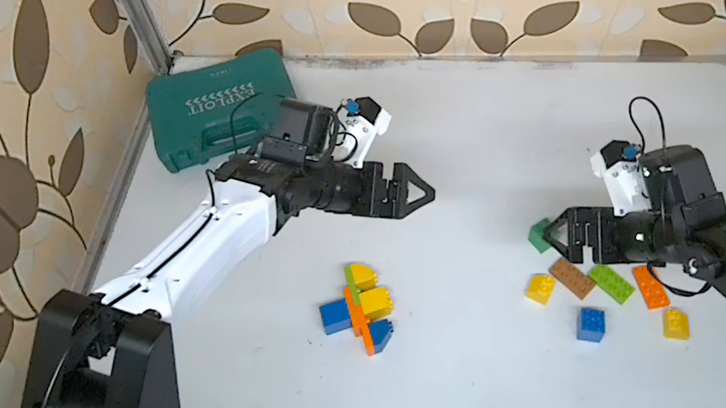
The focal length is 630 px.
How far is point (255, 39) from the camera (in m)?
1.23
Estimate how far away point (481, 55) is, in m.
1.26
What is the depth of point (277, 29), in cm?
120.8
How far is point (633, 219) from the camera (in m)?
0.73
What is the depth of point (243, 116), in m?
1.08
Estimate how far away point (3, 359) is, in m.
0.82
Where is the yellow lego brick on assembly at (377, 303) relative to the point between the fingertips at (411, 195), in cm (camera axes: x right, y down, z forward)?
-4.9, 16.0, 5.7
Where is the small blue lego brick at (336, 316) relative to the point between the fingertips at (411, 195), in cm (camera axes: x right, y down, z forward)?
-10.5, 17.5, 4.3
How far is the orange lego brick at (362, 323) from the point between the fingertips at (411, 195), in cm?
19.8
